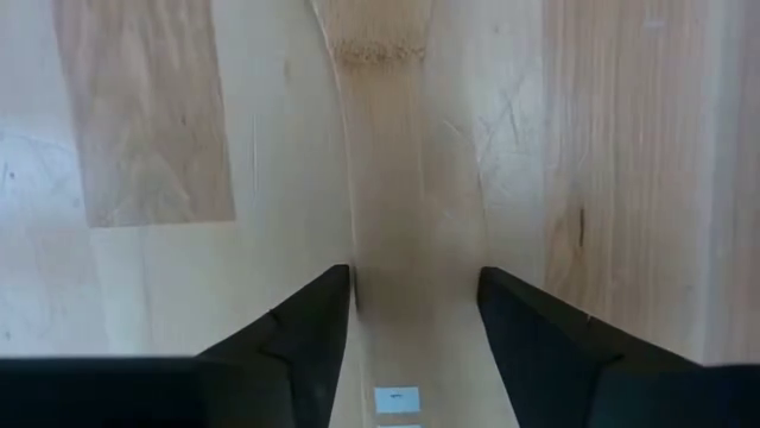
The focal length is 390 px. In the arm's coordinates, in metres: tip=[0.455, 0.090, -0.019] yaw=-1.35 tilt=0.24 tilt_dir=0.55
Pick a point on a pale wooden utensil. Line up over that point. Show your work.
Pale wooden utensil: pixel (404, 214)
Going straight down, the gripper lands at: (418, 281)
Offset right in the picture ≈ -0.004 m
Offset up in the picture ≈ 0.019 m
Picture right, in the arm's axes = (cos(yaw), sin(yaw)) = (cos(-1.35), sin(-1.35)) = (0.219, -0.976)
Picture up, in the arm's axes = (-sin(yaw), cos(yaw)) = (0.976, 0.219)
Move = offset right · picture right + offset up · picture up = -0.004 · (0.219, -0.976) + 0.019 · (0.976, 0.219) = (0.018, 0.008) m
New position = tip + move = (0.455, 0.090) + (0.018, 0.008) = (0.473, 0.098) m
Distance to move = √(0.018² + 0.008²) = 0.01970 m
Lined up before the move (within 0.02 m)? 0.01970 < 0.02, so yes
